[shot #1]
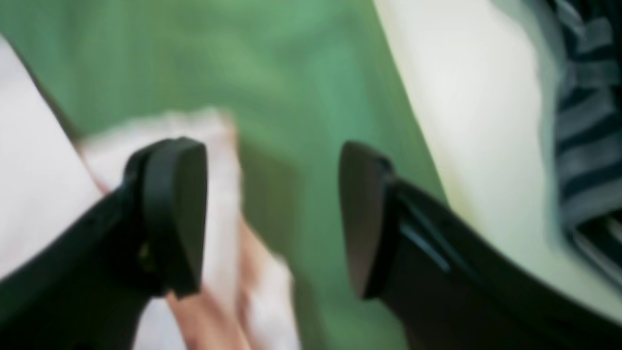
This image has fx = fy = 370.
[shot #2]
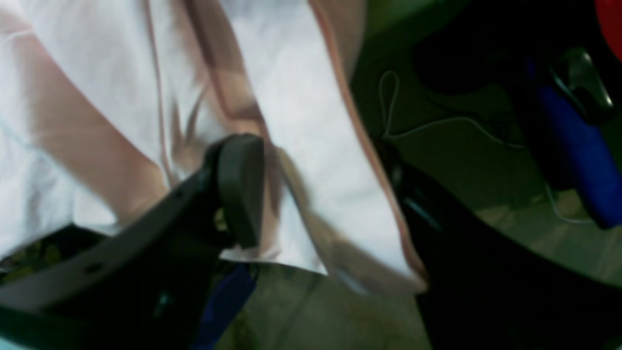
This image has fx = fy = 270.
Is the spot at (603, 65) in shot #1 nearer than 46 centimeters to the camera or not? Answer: yes
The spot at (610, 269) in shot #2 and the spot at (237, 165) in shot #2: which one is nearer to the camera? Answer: the spot at (237, 165) in shot #2
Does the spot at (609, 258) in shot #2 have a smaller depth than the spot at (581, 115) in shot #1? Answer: no
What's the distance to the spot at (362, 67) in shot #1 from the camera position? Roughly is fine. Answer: 25 centimeters
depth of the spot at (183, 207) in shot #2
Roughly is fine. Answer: 7 centimeters
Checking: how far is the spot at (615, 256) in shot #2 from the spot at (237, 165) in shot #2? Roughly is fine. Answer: 96 centimeters
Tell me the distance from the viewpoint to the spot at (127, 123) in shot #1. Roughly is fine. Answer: 22 centimeters
